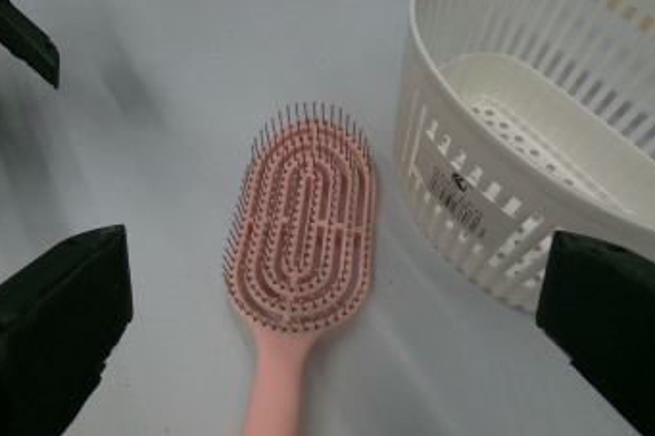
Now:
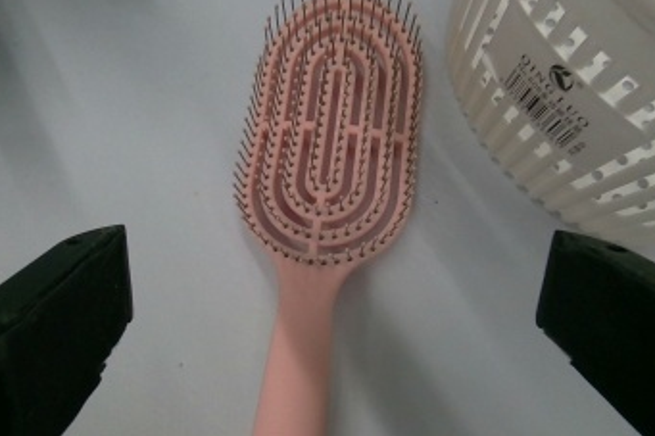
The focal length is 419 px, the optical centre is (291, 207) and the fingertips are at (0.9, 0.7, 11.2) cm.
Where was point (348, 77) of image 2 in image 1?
[316, 183]
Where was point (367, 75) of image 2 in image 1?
[331, 181]
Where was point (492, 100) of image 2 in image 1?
[425, 200]
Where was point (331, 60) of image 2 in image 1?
[303, 170]
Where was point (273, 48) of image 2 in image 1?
[258, 161]
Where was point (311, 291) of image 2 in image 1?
[285, 353]
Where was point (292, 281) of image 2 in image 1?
[269, 345]
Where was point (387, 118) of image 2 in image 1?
[348, 214]
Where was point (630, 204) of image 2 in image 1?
[528, 277]
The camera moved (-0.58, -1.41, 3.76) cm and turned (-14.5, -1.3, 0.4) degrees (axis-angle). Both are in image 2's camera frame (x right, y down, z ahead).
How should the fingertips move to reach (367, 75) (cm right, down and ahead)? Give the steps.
In image 1: (331, 181)
Lens distortion: small
Without the rotation = (331, 181) rotated by (14.5, 1.3, -0.4) degrees = (342, 70)
Parallax in x = 342 - 367 = -25 px
Pixels from centre = 342 - 291 = 51 px
Depth = (focal length × move right - pixels from centre × move ahead) / parallax = (419 × (-0.58) - 51 × 3.76) / (-25) = (-243.02 - 191.76) / (-25) = -434.78 / (-25) = 17.4 cm
Right of the camera = (x - centre x) × depth / focal length = (367 - 291) × 17.4 / 419 = 3.2 cm
Down from the camera = (y - centre y) × depth / focal length = (75 - 207) × 17.4 / 419 = -5.5 cm
From the fingertips = (right, down, depth) - fingertips = (3.2, -5.5, 17.4) - (0.9, 0.7, 11.2) = (2.3, -6.2, 6.2) cm
Between the fingers? no
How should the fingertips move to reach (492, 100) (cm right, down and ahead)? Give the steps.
In image 1: (425, 200)
Lens distortion: small
Without the rotation = (425, 200) rotated by (14.5, 1.3, -0.4) degrees = (440, 90)
Parallax in x = 440 - 492 = -52 px
Pixels from centre = 440 - 291 = 149 px
Depth = (focal length × move right - pixels from centre × move ahead) / parallax = (419 × (-0.58) - 149 × 3.76) / (-52) = (-243.02 - 560.24) / (-52) = -803.26 / (-52) = 15.4 cm
Right of the camera = (x - centre x) × depth / focal length = (492 - 291) × 15.4 / 419 = 7.4 cm
Down from the camera = (y - centre y) × depth / focal length = (100 - 207) × 15.4 / 419 = -3.9 cm
From the fingertips = (right, down, depth) - fingertips = (7.4, -3.9, 15.4) - (0.9, 0.7, 11.2) = (6.5, -4.6, 4.2) cm
Between the fingers? no
